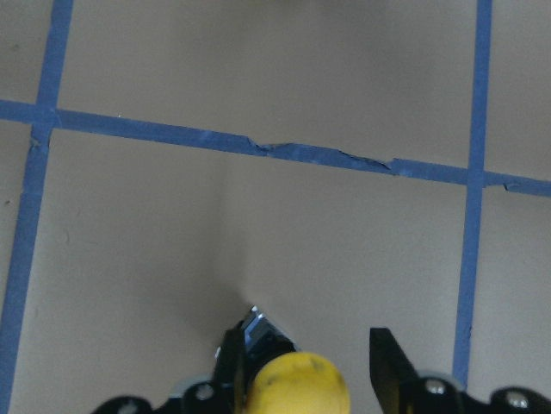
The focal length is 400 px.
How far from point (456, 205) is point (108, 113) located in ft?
0.645

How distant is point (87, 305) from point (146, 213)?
5.4 centimetres

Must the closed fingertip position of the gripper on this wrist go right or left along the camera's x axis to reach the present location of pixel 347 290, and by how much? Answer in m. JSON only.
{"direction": "right", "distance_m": 0.026}

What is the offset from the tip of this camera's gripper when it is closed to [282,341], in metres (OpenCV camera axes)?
(-0.009, 0.004, 0.024)

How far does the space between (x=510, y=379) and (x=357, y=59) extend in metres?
0.202

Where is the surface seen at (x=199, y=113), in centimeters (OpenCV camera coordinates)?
(-4.1, -5.0, 21.3)

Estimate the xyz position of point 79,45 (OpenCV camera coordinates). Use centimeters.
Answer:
(-10.2, -8.4, 20.6)

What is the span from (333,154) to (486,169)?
0.092 m

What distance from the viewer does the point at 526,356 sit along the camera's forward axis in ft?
0.754

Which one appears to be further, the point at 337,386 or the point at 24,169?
the point at 24,169

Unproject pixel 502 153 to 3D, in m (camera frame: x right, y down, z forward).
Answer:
(0.132, -0.032, 0.235)

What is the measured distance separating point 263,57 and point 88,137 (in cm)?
10.1

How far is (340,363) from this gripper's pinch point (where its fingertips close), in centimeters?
6.5

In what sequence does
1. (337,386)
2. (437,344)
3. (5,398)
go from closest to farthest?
(337,386) → (5,398) → (437,344)

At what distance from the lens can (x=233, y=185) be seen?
0.213m

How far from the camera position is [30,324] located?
0.645ft

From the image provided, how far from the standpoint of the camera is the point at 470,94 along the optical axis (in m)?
0.234

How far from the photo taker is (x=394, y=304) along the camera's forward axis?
221 millimetres

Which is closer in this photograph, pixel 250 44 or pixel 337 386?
pixel 337 386

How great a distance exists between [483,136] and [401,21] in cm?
8.2

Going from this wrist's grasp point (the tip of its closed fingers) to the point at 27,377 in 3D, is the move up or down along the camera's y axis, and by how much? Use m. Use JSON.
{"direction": "down", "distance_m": 0.026}

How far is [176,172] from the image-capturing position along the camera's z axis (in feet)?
0.688

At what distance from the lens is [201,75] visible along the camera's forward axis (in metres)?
0.214

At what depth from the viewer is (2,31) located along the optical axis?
0.202 metres

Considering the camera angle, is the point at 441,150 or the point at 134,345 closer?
the point at 134,345

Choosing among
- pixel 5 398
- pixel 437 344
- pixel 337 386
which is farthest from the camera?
pixel 437 344

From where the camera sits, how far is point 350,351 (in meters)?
0.217
